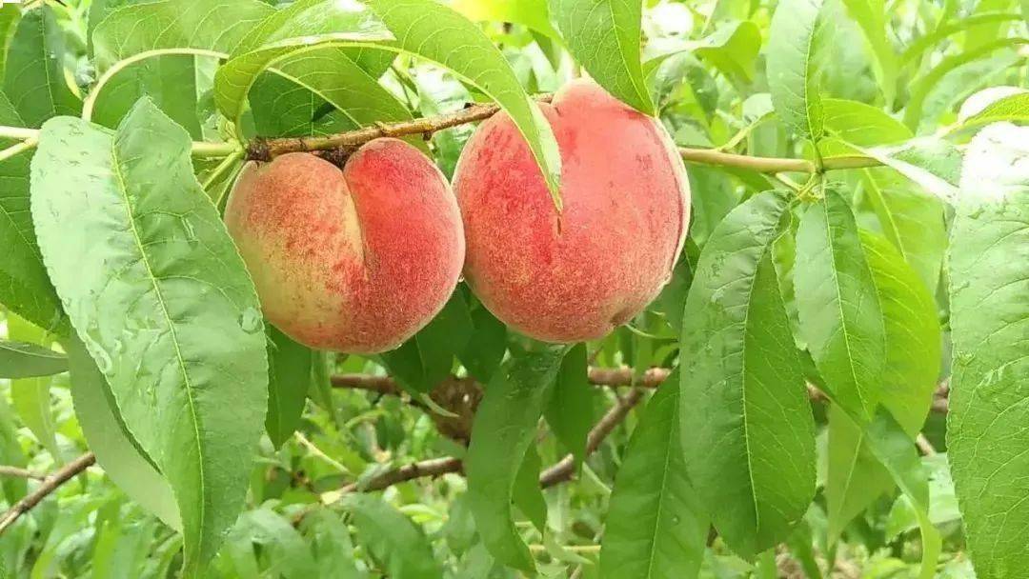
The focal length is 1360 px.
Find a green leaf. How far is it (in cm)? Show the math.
Pixel: (744, 386)
Opposite edges: (737, 207), (754, 555)
Span in pixels = √((754 − 737)² + (555 − 207)²) = 348 px
Actual span ≈ 11.1 cm
Distance from the camera = focal length × actual span ÷ span in pixels = 1360 × 11.1 ÷ 348 = 43.4 cm
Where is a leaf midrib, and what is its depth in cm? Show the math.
Pixel: (170, 329)
Opposite edges: (114, 140), (201, 548)
Span in pixels = √((201 − 114)² + (548 − 140)²) = 417 px
Actual span ≈ 10.3 cm
Distance from the camera = focal length × actual span ÷ span in pixels = 1360 × 10.3 ÷ 417 = 33.6 cm
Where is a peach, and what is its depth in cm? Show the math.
Pixel: (590, 224)
Opposite edges: (514, 327), (631, 109)
Span in pixels = √((631 − 514)² + (327 − 109)²) = 247 px
Actual span ≈ 7.6 cm
Distance from the camera = focal length × actual span ÷ span in pixels = 1360 × 7.6 ÷ 247 = 41.8 cm
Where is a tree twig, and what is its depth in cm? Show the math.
Pixel: (489, 110)
Opposite edges: (252, 141), (875, 162)
Span in pixels = √((875 − 252)² + (162 − 141)²) = 623 px
Actual span ≈ 19.7 cm
Distance from the camera = focal length × actual span ÷ span in pixels = 1360 × 19.7 ÷ 623 = 43.0 cm
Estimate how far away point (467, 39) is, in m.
0.35
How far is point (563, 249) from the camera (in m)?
0.41
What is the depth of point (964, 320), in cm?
31.6
